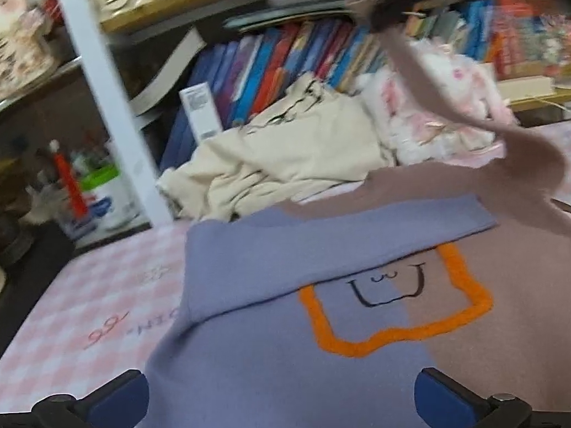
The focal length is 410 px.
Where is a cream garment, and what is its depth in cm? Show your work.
Position in the image: (316, 140)
Opposite edges: (199, 218), (364, 109)
Span in the image = sqrt((364 - 199)^2 + (218 - 109)^2) = 198 px
Physical span ≈ 28.2 cm
Depth = focal length * physical span / span in the image = 410 * 28.2 / 198 = 58.4 cm
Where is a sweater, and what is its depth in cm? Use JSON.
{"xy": [314, 314], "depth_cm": 32.2}
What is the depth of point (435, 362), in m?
0.24
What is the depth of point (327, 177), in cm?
54.7
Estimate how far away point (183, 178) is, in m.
0.56
